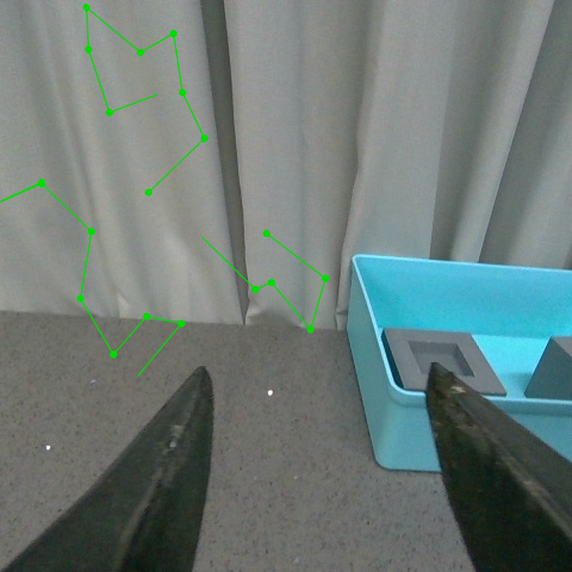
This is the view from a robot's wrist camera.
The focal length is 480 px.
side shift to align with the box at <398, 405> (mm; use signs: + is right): +95
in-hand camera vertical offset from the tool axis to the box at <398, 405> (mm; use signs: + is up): -199
